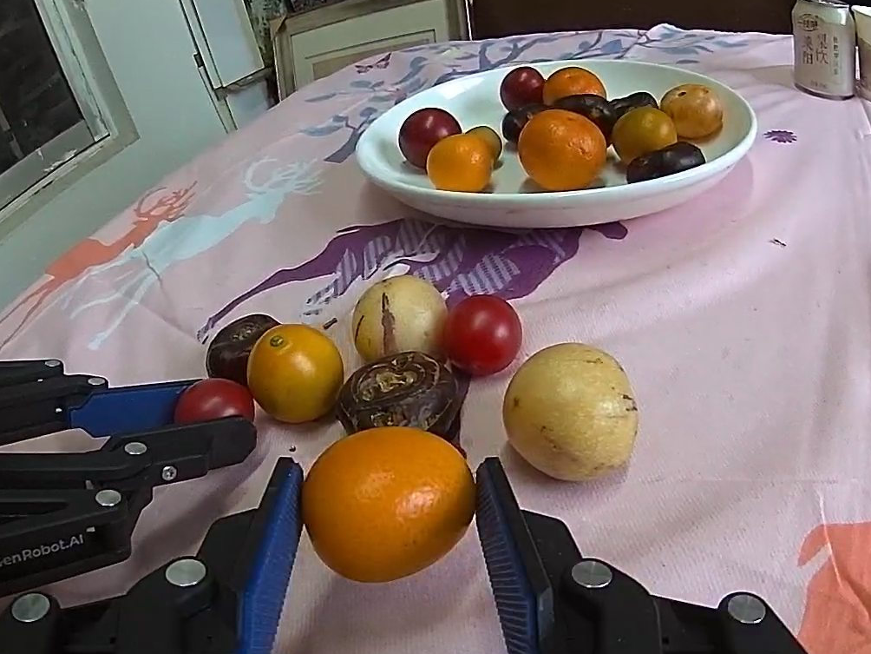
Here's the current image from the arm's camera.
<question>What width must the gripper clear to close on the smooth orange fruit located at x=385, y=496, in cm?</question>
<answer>About 3.9 cm.</answer>
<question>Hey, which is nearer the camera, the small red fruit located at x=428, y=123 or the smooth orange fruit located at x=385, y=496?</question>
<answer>The smooth orange fruit.</answer>
